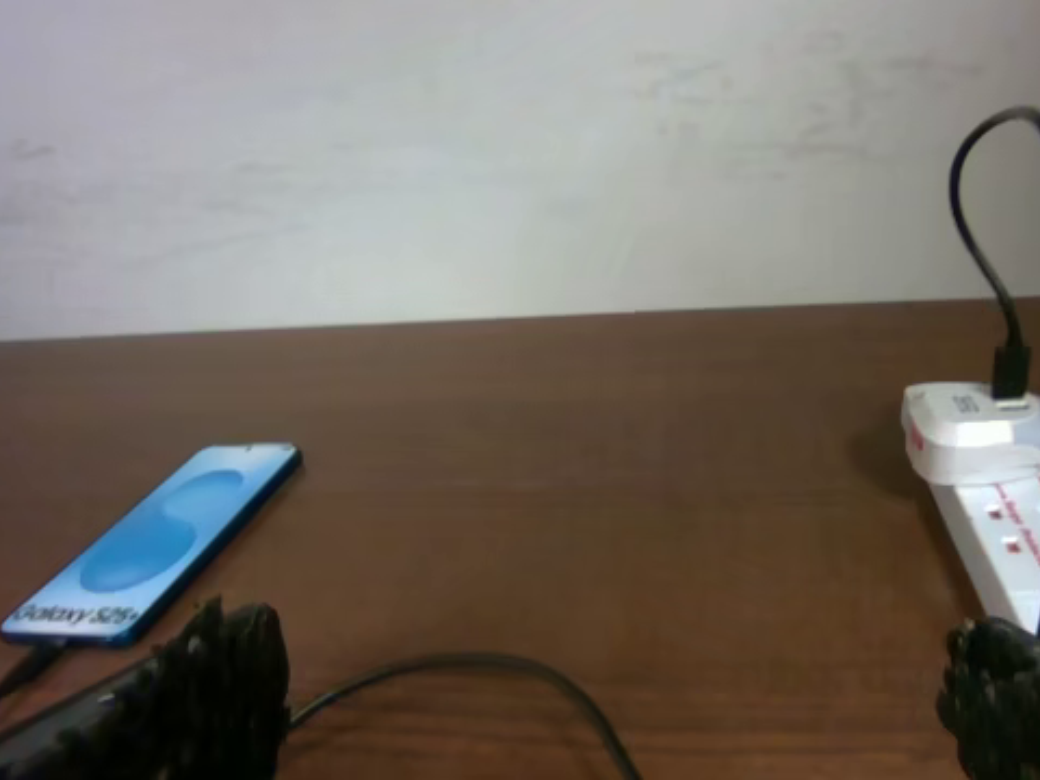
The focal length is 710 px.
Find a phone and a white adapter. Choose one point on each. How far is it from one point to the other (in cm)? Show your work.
Phone: at (118, 586), depth ≈ 35.3 cm
White adapter: at (984, 445), depth ≈ 33.5 cm
Offset in the image plane ≈ 43.5 cm
Depth offset = 35.3 − 33.5 = 1.8 cm
Straight-line distance = √(offset in the image plane² + depth offset²) = √(43.5² + 1.8²) = 43.5 cm
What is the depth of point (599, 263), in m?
0.613
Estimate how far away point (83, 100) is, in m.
0.571
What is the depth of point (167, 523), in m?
0.396
